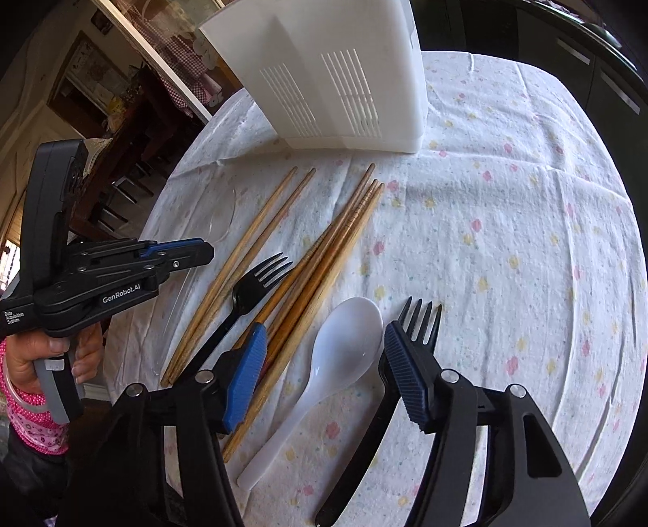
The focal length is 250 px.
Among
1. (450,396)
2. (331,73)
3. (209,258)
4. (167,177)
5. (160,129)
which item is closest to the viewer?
(450,396)

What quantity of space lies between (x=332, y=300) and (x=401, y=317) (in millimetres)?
45

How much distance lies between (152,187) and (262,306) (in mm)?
2738

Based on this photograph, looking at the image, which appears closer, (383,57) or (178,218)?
(383,57)

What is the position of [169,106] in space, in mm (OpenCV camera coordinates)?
(-973, -1027, 1117)

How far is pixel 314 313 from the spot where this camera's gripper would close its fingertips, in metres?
0.029

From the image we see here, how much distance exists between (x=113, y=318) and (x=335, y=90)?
1.280ft

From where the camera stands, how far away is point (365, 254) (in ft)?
0.526

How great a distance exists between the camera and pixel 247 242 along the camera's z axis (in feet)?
0.668

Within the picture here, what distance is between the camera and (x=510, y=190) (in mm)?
135

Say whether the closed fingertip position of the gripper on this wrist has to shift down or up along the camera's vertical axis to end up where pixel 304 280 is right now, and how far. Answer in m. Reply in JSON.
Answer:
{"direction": "up", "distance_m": 0.028}

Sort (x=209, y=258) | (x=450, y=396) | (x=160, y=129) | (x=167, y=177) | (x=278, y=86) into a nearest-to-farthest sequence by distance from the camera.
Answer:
(x=450, y=396), (x=278, y=86), (x=209, y=258), (x=160, y=129), (x=167, y=177)

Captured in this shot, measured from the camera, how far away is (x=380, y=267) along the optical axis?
0.154m

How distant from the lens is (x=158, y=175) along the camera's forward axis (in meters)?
2.110

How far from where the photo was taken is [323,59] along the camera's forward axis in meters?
0.117

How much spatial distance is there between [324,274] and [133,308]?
25.4cm

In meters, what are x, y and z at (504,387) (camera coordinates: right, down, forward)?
(0.101, 0.066, 0.099)

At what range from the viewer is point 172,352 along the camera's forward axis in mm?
194

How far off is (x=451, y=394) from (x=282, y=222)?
0.555 feet

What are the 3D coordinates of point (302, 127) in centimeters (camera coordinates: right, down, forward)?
(-1.7, -12.2, 19.2)

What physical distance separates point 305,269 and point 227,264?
7.3 centimetres

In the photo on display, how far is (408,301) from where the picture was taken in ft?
0.454

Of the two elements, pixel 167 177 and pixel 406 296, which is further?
pixel 167 177

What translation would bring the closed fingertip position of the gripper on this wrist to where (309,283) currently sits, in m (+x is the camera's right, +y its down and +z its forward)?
(-0.009, -0.026, 0.033)

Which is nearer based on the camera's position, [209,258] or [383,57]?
[383,57]

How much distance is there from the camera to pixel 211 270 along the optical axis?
8.23 inches

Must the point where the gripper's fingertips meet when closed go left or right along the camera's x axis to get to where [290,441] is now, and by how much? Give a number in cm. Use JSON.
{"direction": "left", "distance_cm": 2.1}
